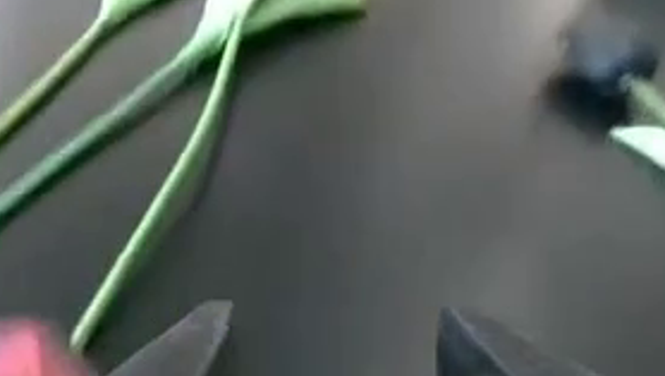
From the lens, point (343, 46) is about 364 mm away.
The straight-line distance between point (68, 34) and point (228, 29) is 72 mm.
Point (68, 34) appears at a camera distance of 338 mm.
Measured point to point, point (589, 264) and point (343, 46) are 154 mm apart.
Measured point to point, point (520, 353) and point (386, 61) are 283 mm apart.
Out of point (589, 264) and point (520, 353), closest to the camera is point (520, 353).
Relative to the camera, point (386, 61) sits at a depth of 360 mm.
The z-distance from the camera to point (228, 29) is 340 mm.
